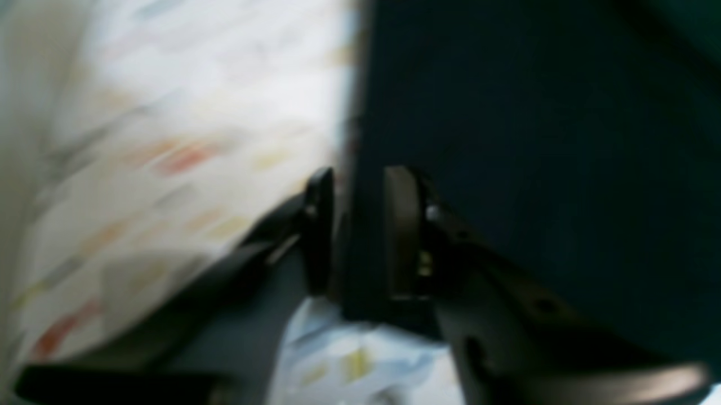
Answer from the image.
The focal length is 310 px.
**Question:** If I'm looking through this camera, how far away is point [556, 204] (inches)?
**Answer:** Close to 6.0 inches.

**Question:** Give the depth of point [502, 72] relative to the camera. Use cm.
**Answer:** 16.0 centimetres.

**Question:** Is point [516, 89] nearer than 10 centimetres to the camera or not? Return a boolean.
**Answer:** false

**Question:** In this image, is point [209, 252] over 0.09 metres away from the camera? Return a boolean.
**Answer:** true

